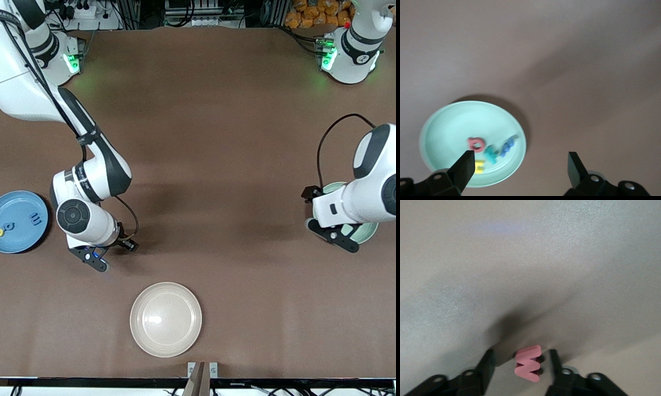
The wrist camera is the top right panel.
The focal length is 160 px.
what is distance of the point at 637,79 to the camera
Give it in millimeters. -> Around 343mm.
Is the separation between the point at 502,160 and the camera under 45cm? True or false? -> True.
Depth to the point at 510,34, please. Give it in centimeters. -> Around 28.2cm.
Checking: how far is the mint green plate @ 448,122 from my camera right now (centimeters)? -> Around 31.2cm.
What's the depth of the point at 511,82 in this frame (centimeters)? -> Around 30.8cm.
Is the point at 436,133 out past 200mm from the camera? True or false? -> True.
